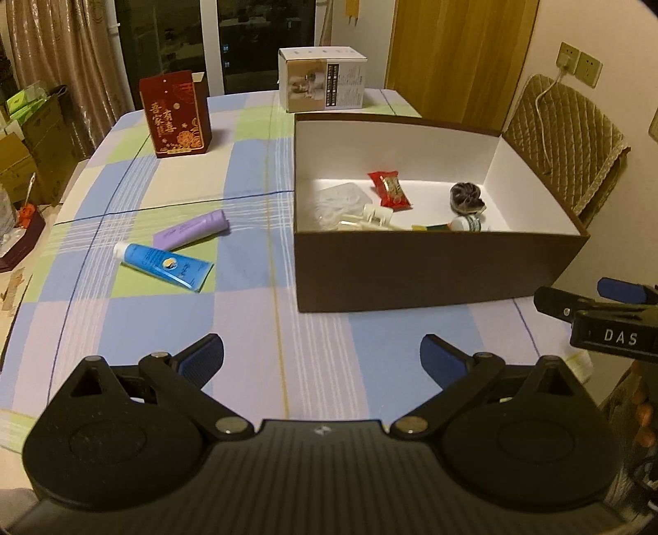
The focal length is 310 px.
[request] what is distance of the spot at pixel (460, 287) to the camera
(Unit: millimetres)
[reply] 310 mm
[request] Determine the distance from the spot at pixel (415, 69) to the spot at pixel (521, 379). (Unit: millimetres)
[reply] 910 mm
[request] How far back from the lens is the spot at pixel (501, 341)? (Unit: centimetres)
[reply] 30.8 cm
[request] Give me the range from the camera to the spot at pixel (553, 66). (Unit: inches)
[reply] 23.6 in
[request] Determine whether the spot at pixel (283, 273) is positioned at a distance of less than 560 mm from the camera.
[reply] yep
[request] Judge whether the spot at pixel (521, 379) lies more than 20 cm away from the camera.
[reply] nope
